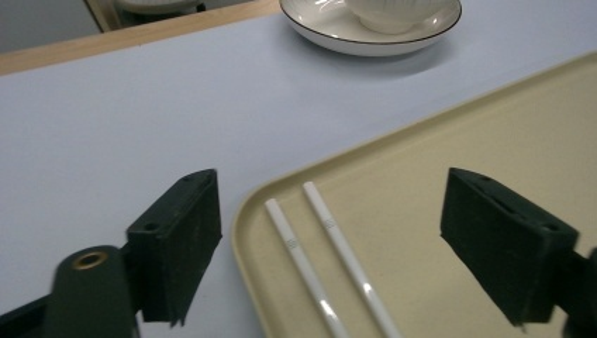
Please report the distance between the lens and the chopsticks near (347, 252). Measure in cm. 16.6 cm
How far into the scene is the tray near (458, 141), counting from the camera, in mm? 219 mm
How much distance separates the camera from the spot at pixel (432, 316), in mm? 147 mm
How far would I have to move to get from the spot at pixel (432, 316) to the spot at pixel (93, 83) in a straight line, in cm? 31.9 cm
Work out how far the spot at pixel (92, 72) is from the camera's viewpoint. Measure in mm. 287 mm
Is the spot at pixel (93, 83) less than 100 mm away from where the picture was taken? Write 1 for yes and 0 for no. 0
